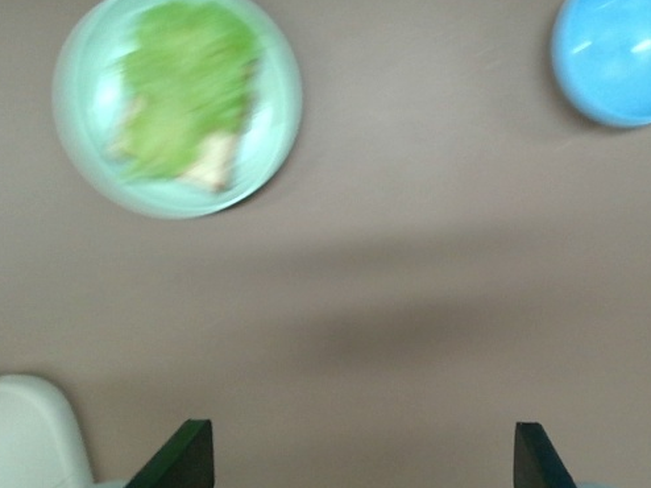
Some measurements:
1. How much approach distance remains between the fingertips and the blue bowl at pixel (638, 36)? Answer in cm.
31.8 centimetres
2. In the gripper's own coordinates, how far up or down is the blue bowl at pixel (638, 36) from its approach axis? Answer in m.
0.221 metres up
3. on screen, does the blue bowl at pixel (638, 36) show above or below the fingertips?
above
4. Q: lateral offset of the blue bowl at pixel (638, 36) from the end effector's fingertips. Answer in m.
0.228 metres to the right
